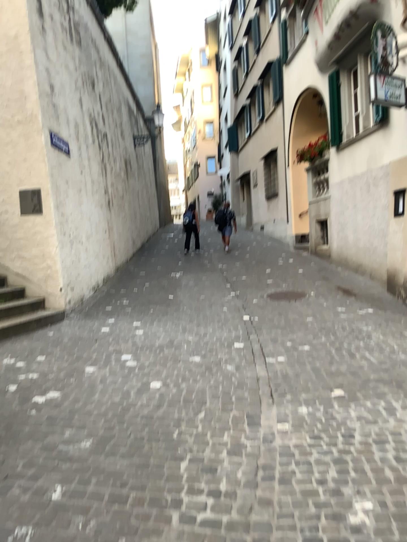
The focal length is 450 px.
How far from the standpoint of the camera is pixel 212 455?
2537mm

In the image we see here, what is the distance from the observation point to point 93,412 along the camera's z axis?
121 inches

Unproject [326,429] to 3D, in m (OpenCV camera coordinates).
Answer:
(0.76, 1.01, 2.76)

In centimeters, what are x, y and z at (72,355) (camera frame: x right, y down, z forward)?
(-125, 87, 431)

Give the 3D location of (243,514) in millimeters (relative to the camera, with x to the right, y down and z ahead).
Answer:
(185, 1120, 2021)

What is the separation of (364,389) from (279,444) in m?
1.05

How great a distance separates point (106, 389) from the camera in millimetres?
3494

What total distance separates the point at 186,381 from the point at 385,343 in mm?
2065

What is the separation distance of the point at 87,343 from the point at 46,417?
174 centimetres

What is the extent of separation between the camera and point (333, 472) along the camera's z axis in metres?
2.31

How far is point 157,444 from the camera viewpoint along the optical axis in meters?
2.66

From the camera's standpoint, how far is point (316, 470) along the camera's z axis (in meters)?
2.34

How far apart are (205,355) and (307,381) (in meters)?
1.11

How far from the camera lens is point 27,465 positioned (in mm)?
2443

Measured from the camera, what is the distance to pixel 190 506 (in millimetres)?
2092

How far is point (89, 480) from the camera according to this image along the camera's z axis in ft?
7.55
